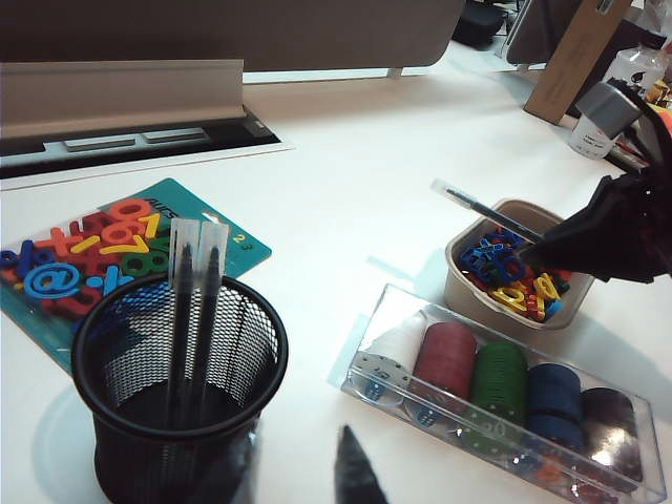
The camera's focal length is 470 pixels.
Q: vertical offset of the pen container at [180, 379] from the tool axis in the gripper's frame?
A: Down: 89 millimeters
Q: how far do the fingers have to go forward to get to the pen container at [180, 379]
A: 111 millimeters
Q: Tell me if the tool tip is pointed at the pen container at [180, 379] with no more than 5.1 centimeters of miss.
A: No
